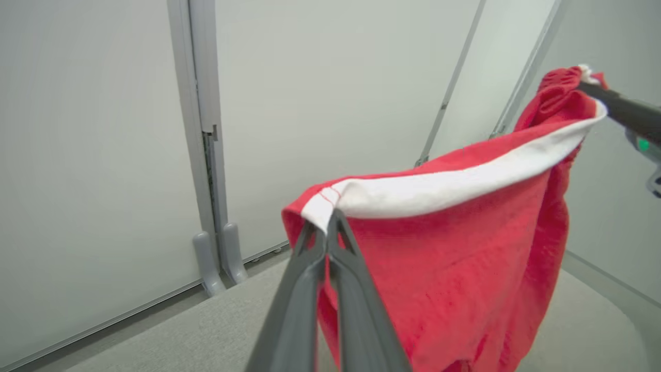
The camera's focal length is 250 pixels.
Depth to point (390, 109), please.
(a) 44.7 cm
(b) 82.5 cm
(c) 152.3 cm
(b) 82.5 cm
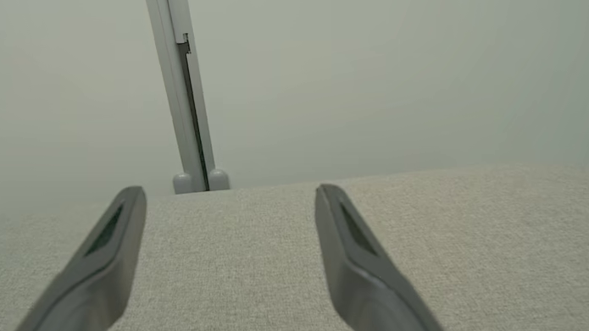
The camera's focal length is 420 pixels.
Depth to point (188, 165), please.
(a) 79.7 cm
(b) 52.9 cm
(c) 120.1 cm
(a) 79.7 cm
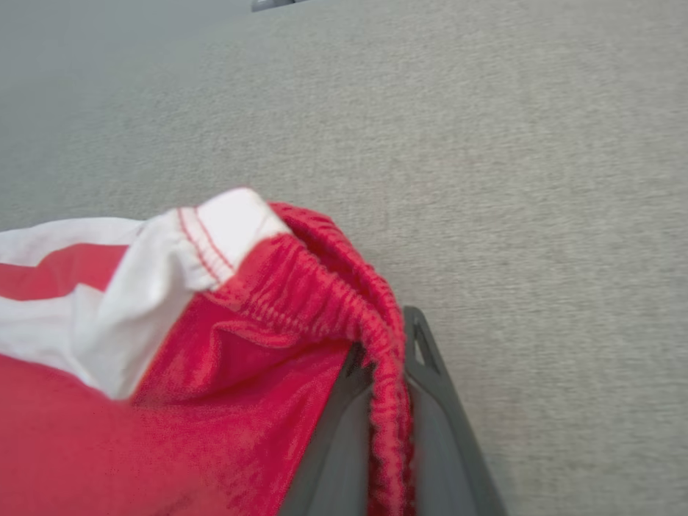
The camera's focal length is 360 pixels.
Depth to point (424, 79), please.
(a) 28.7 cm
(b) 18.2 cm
(b) 18.2 cm
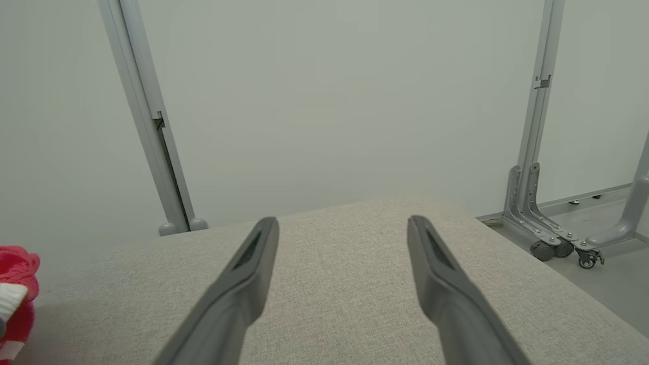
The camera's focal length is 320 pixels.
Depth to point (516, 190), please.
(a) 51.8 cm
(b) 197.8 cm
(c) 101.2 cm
(c) 101.2 cm
